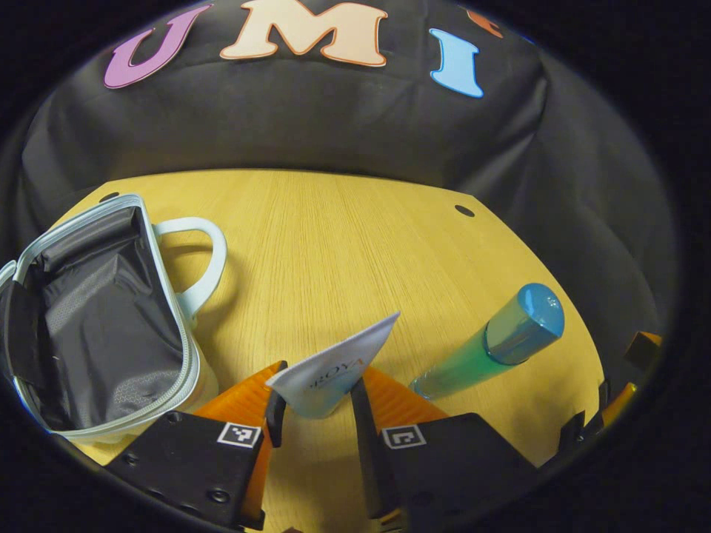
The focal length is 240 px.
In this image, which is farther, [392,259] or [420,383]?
[392,259]

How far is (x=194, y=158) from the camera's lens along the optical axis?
40.4 centimetres

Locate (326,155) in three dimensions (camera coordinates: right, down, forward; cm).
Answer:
(-5.8, -28.3, 47.4)

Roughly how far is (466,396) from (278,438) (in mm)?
174

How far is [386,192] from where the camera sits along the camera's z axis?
1.563ft

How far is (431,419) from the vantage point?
0.075 meters

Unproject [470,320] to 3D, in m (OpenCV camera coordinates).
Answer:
(0.135, 0.068, 0.245)

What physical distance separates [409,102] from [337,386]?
54.4cm

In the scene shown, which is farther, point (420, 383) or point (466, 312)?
point (466, 312)

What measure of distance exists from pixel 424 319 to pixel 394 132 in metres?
0.428

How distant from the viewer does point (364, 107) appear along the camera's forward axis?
15.67 inches

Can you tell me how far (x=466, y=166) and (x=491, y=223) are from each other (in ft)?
0.591

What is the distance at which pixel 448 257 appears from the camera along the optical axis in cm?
33.4

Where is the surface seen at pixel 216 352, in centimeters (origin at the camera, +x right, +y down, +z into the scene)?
(-11.1, 8.1, 15.7)

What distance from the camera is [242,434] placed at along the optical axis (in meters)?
0.054

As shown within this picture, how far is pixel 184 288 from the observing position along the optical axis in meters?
0.193

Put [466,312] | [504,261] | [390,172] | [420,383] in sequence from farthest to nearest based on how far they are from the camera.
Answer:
[390,172], [504,261], [466,312], [420,383]

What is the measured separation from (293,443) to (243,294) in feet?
0.524

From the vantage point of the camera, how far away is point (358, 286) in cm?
25.1

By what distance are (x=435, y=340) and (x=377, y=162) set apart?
0.440m

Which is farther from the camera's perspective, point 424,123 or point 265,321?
point 424,123

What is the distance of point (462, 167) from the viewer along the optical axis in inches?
20.32

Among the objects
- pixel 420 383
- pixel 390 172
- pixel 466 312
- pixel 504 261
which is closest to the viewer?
pixel 420 383
